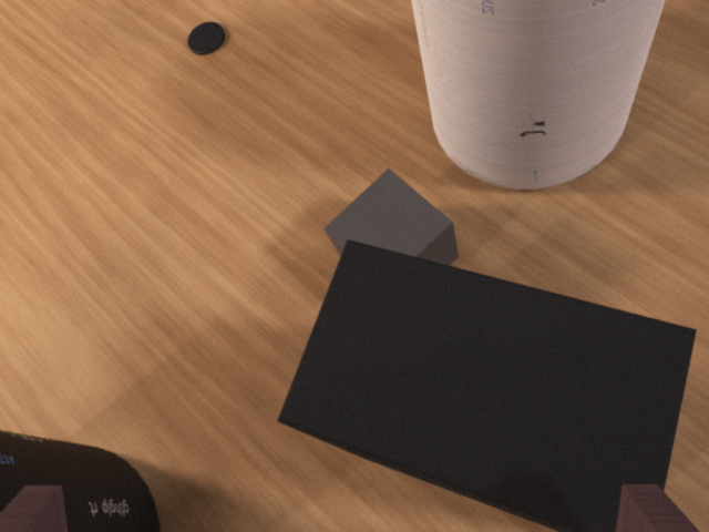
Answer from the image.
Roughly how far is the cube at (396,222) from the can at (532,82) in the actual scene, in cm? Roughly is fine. 6 cm
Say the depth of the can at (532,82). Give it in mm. 177 mm
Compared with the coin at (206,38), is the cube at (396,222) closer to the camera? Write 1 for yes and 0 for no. 1
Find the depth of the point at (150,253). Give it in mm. 265 mm
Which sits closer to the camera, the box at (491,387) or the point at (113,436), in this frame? The box at (491,387)
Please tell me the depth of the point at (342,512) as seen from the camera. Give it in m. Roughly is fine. 0.21 m
